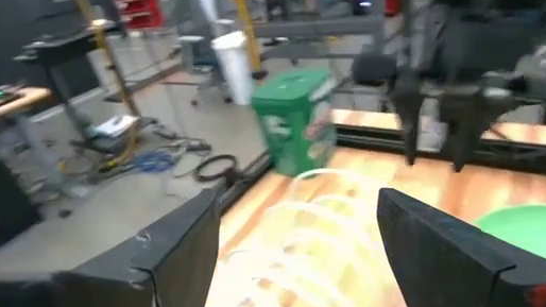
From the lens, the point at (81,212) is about 2.2 m away.
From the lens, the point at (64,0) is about 2.3 m away.
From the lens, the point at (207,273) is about 0.1 m away.
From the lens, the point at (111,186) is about 2.5 m away.
